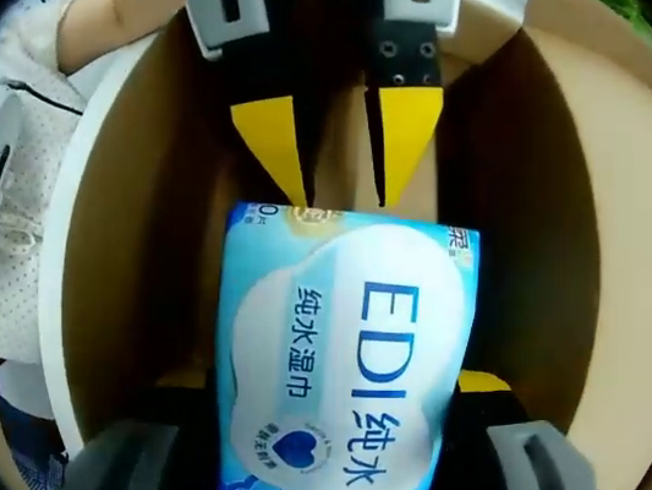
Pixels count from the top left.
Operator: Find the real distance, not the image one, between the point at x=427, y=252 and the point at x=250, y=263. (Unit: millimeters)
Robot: They're about 57 millimeters apart.
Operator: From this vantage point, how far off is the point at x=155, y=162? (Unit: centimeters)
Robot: 8.4 centimeters from the camera.
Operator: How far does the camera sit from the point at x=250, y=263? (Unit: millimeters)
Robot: It's 80 millimeters away.
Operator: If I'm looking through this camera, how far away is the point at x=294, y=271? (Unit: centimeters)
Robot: Approximately 7.6 centimeters.
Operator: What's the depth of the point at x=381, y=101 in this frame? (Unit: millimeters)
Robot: Looks like 74 millimeters.
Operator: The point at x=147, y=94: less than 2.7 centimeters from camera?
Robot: no
